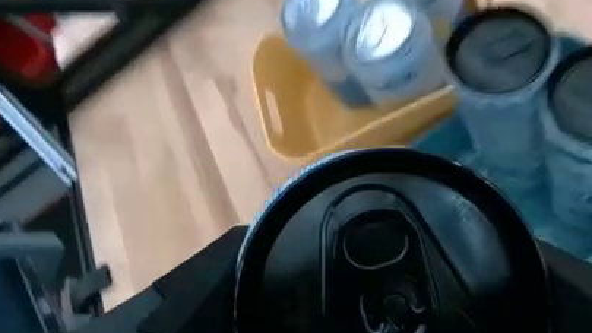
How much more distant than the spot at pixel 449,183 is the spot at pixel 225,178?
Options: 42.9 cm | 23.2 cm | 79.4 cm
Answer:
42.9 cm
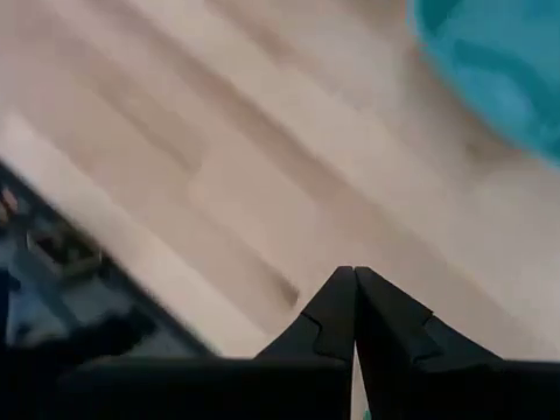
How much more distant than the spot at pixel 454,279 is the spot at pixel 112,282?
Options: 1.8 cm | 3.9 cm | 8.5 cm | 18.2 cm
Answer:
8.5 cm
